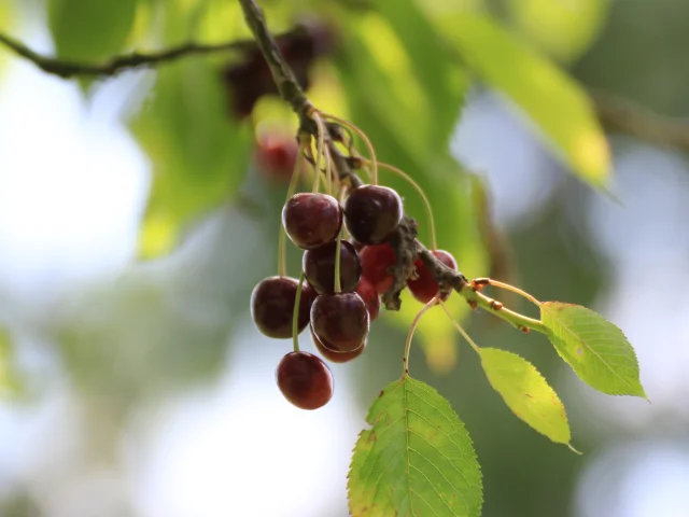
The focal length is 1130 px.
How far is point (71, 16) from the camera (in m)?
0.34
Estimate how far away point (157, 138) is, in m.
0.40
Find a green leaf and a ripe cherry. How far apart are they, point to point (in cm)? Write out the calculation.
Green leaf: pixel (415, 159), depth ~ 39.5 cm
Ripe cherry: pixel (280, 306), depth ~ 28.1 cm
Gap across the image ~ 6.2 cm
Depth gap = 39.5 - 28.1 = 11.4 cm
Distance = sqrt(gap across the image**2 + depth gap**2) = sqrt(6.2**2 + 11.4**2) = 13.0 cm
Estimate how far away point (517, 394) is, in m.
0.26
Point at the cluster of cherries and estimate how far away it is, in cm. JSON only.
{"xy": [331, 289], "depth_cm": 26.2}
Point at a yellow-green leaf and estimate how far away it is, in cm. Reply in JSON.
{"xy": [187, 152], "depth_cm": 39.7}
